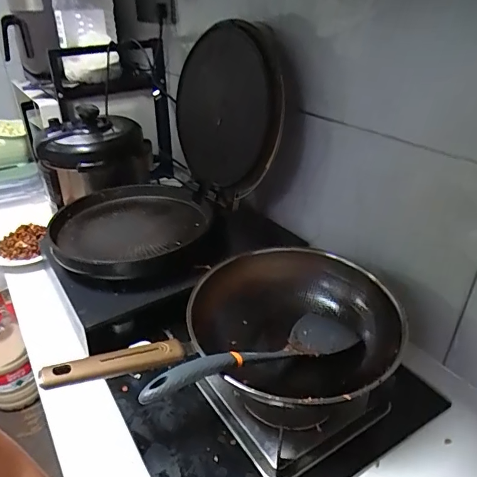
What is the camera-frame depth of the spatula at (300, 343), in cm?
57.5
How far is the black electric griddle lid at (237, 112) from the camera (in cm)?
88.8
